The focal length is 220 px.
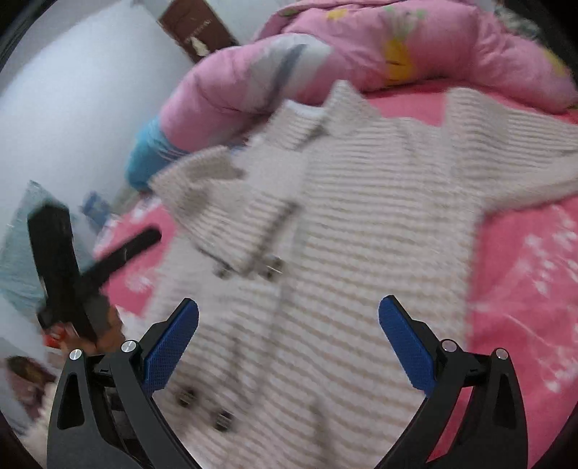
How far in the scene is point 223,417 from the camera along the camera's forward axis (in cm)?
15.9

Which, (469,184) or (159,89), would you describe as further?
(159,89)

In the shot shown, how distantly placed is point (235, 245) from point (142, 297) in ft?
0.842

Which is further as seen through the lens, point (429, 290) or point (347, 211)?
point (347, 211)

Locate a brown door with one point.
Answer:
(195, 29)

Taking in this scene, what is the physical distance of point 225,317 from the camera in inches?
8.88

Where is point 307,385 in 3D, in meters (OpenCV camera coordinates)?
(0.017, 0.117, 0.149)

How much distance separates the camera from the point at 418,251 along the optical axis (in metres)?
0.169

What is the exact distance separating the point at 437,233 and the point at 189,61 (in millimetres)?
3337

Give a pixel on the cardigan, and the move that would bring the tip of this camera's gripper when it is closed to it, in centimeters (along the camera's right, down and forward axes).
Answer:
[361,216], offset (7.8, -6.0, 9.5)

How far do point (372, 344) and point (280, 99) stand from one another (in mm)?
597

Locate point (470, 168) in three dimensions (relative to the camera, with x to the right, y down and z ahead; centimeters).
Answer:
(20.1, -7.6, 17.2)

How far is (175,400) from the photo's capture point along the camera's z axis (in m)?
0.183

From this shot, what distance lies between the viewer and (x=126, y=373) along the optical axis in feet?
0.157

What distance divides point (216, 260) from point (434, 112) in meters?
0.442

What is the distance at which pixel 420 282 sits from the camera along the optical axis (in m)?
0.153

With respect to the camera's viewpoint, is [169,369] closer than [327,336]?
Yes

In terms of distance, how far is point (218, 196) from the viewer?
1.224 ft

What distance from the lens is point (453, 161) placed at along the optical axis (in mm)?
189
